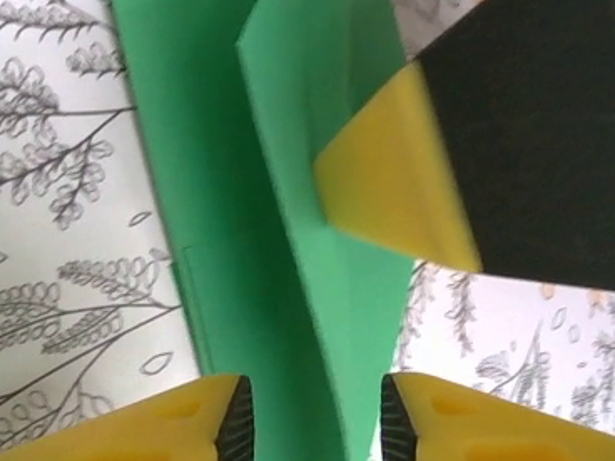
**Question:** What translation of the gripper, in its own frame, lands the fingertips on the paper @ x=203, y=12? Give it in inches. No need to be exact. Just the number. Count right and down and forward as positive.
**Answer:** (-1, -2, 3)

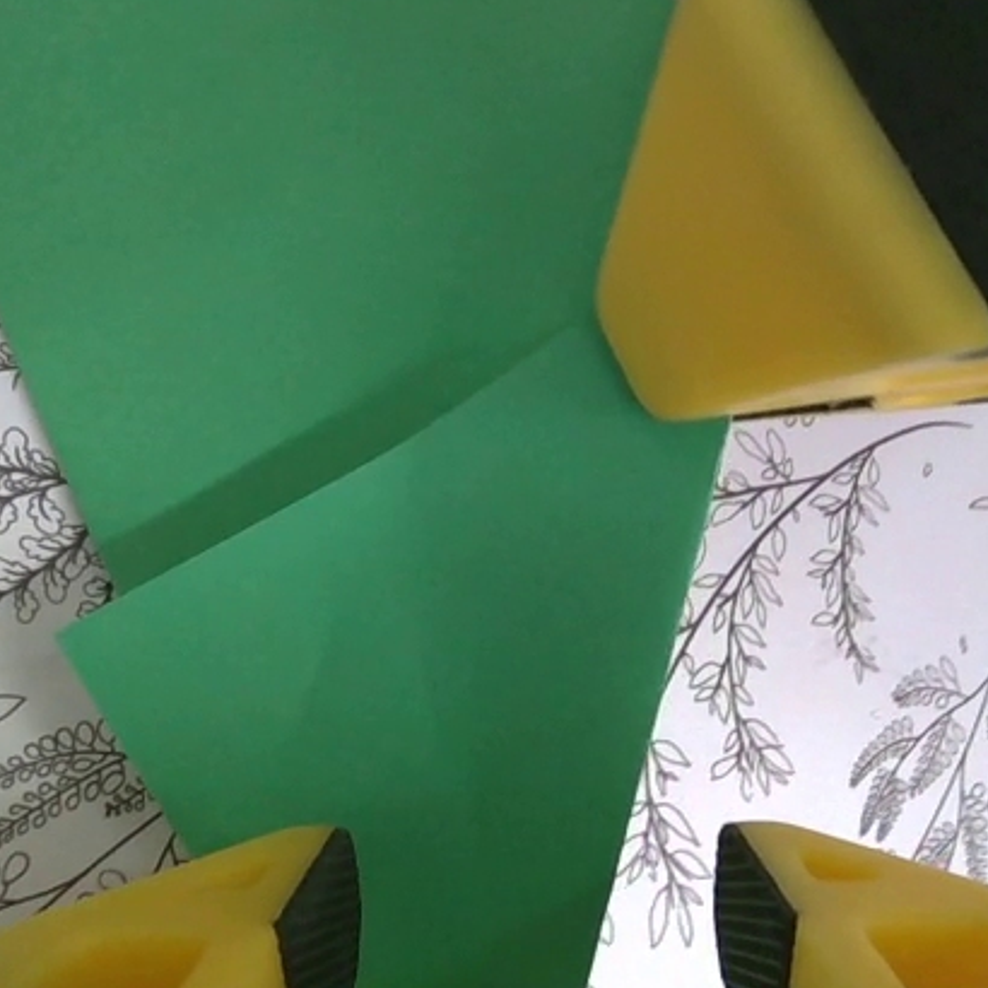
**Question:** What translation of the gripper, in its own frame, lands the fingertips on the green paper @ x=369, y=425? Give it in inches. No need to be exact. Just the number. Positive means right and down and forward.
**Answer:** (-1, -1, 2)

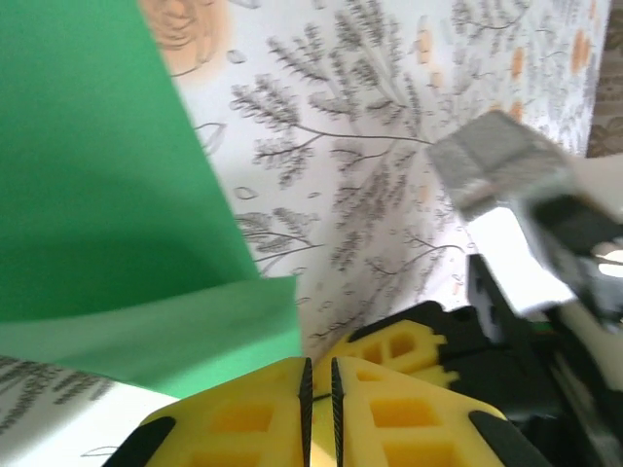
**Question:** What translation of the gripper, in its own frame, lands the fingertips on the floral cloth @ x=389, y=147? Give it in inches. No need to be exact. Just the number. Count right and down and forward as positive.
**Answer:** (1, -1, 4)

